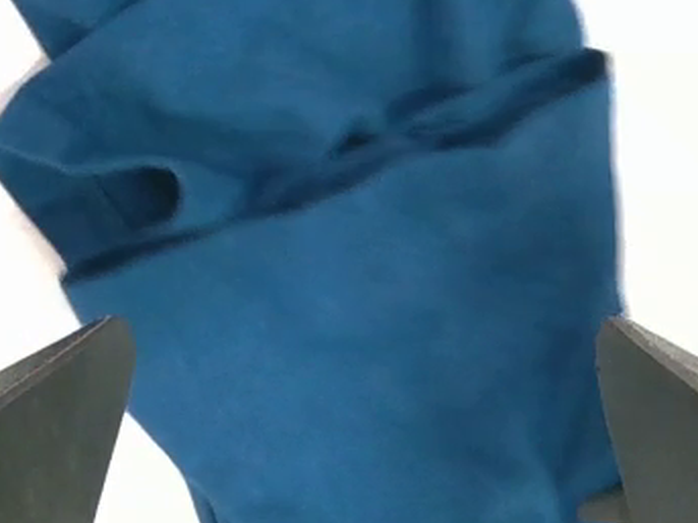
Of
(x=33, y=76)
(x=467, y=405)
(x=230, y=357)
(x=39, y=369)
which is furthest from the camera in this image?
(x=467, y=405)

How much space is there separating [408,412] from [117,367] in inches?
7.73

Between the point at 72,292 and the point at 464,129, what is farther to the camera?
the point at 464,129

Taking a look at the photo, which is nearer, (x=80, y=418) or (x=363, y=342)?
(x=80, y=418)

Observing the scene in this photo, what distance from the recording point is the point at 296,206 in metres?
0.278

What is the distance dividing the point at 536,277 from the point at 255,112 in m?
0.145

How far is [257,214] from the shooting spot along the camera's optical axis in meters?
0.274

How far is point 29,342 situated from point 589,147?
0.758 ft

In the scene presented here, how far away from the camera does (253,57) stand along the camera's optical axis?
267 millimetres

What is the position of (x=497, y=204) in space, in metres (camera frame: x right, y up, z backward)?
(0.060, 0.023, -0.320)

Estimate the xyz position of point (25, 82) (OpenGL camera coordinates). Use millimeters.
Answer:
(-99, 55, -245)

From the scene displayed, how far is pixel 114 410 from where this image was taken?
14.4 centimetres

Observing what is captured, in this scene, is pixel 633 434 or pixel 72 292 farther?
pixel 72 292

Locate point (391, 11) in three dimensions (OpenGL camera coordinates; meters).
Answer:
(0.015, 0.090, -0.286)

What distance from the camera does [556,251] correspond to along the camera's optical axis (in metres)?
0.344

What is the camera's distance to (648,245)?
1.267 feet

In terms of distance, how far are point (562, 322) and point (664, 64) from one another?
13.3 centimetres

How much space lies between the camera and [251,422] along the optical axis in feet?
0.964

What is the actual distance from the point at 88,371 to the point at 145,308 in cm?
13.4

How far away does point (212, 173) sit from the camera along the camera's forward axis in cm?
26.4

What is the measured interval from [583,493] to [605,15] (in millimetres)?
220

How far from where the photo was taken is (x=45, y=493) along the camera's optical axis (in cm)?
11.5

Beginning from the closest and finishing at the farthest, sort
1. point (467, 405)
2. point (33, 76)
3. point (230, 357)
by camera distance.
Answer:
point (33, 76) < point (230, 357) < point (467, 405)
